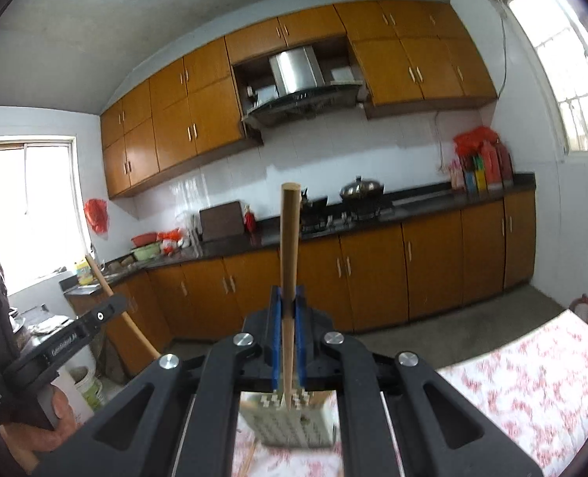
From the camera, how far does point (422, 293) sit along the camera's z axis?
136.4 centimetres

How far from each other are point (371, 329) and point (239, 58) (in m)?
2.197

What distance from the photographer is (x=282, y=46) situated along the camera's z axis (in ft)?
4.399

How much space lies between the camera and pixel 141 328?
4.898 ft

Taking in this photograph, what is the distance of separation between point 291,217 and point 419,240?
1.425 meters

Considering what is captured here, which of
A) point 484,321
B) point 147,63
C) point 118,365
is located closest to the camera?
point 484,321

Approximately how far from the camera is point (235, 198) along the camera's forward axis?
204.6 cm

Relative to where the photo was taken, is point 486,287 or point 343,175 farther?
point 343,175

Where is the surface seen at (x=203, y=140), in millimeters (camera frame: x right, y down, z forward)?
(-669, -729, 1597)

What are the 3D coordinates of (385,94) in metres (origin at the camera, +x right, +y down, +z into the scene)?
(0.622, -0.959, 1.315)

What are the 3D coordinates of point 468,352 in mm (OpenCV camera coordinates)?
(995, 648, 982)

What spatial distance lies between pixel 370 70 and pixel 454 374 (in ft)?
5.629

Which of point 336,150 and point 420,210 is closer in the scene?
point 420,210

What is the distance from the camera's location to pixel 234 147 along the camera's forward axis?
170.8 cm

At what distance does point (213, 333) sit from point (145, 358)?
24.13 inches

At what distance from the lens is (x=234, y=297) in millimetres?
1596

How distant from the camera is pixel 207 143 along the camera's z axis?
5.240 feet

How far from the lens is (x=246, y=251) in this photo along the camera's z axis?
1.502 m

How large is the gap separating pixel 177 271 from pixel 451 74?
2.528m

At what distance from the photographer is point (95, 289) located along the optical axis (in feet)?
3.943

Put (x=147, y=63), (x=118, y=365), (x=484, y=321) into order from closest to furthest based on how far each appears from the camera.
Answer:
(x=484, y=321) < (x=118, y=365) < (x=147, y=63)

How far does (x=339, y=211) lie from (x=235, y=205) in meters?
0.894

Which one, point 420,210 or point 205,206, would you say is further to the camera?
point 205,206
